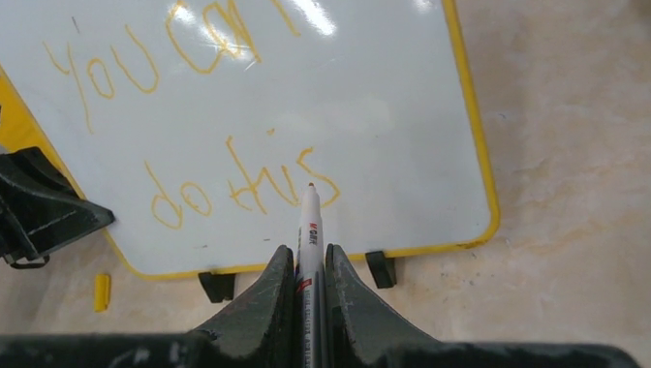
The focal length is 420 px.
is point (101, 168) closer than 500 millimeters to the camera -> Yes.
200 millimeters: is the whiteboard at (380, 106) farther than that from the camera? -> Yes.
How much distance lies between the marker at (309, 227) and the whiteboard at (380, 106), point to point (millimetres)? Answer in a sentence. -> I'd say 117 millimeters.
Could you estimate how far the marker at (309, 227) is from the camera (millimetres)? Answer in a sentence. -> Its depth is about 160 millimeters.
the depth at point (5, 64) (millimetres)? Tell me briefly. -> 335 millimeters from the camera.
